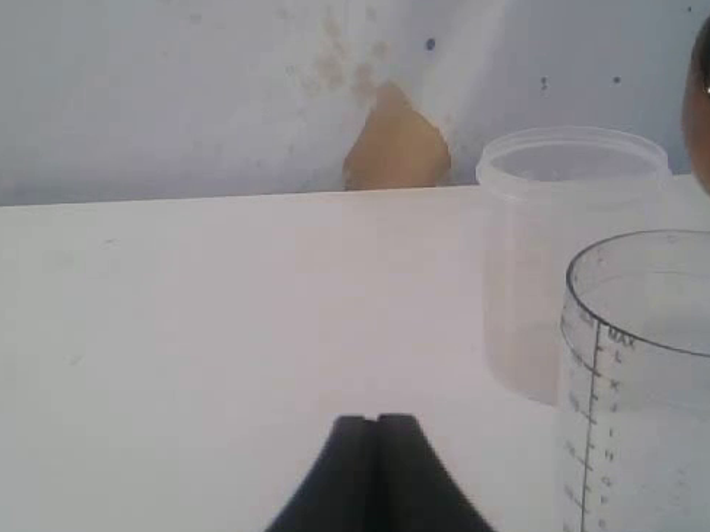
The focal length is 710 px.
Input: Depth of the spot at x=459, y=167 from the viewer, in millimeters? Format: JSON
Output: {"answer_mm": 679}
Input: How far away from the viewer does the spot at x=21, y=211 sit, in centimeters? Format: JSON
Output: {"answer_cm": 63.2}
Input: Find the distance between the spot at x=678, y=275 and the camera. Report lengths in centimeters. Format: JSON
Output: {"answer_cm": 26.6}
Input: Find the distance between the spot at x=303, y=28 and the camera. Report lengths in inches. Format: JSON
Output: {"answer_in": 24.5}
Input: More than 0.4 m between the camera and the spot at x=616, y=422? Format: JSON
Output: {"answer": false}
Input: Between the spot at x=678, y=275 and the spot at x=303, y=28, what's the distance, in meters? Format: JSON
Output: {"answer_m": 0.444}
